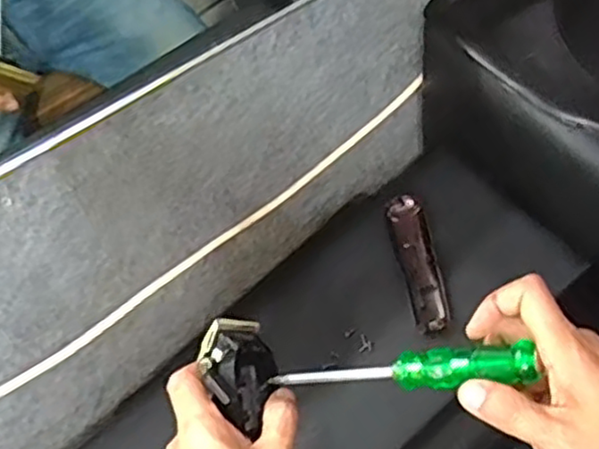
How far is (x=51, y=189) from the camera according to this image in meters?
0.568

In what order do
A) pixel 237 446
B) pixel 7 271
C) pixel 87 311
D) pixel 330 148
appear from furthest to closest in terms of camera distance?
pixel 330 148
pixel 87 311
pixel 7 271
pixel 237 446

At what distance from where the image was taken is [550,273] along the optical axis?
0.675 meters

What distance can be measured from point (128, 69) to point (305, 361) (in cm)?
59.3

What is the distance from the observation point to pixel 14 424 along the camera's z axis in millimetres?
720

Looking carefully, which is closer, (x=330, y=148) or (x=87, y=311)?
(x=87, y=311)

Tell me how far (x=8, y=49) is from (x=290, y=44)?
576 millimetres

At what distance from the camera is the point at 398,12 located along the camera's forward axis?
2.246 feet

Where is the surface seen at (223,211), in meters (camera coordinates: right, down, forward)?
(-0.070, -0.012, 0.708)

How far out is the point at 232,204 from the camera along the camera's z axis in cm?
71.0

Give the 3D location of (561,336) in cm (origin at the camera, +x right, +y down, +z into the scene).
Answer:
(14.5, 6.2, 36.7)

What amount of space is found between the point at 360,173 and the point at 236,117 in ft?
0.734

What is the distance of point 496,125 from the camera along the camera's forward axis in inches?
25.90

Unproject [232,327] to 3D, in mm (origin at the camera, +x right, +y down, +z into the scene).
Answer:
(-43, 71, 491)

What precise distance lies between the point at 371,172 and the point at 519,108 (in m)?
0.241

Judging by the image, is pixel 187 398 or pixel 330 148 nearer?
pixel 187 398

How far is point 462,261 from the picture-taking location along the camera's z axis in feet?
2.379

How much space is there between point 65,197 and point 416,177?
36.1 centimetres

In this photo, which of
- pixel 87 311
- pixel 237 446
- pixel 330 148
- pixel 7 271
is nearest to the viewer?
pixel 237 446

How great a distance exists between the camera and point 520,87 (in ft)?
2.022

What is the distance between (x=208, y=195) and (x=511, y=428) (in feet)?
1.293

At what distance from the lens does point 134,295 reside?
70.4cm
